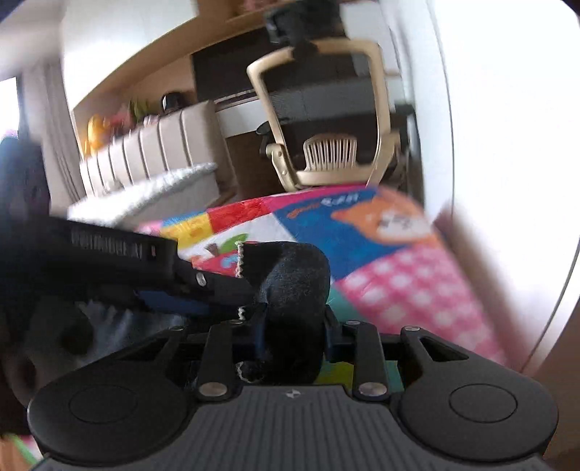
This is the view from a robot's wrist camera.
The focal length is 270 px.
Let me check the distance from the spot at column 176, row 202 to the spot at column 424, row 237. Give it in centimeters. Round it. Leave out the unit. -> 98
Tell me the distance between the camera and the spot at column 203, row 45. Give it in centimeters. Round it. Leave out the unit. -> 141
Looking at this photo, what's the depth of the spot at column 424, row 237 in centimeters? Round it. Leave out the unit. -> 29
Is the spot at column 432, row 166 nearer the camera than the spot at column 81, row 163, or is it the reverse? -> spot at column 432, row 166
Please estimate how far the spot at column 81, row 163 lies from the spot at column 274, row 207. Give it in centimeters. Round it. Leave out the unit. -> 222
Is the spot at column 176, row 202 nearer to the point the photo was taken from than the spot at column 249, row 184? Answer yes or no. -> Yes
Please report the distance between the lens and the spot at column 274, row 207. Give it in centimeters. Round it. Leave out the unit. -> 41
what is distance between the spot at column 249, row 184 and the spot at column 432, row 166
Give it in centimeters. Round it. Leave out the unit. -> 109
